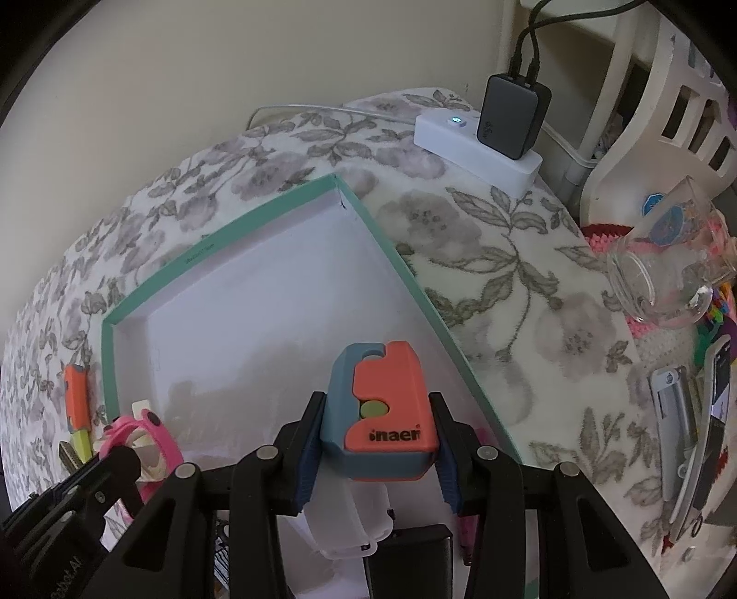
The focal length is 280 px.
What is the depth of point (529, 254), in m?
0.181
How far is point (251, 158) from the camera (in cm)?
24.7
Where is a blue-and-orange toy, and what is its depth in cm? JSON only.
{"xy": [377, 433], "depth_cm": 8.9}
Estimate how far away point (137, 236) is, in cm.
23.1
